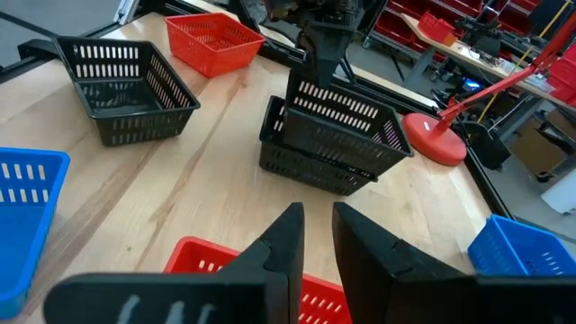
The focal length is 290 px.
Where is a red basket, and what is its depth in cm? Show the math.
Position in the image: (211, 53)
Endpoints: (166, 17), (248, 64)
Size in pixels = √((248 - 166)² + (64 - 17)²) = 95 px
Physical size ≈ 15.3 cm
Distance = focal length × physical size / size in pixels = 290 × 15.3 / 95 = 46.7 cm
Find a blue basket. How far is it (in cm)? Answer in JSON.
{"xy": [32, 167], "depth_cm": 21.8}
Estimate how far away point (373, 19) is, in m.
3.69
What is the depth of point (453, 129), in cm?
66.6
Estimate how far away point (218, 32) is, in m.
0.57
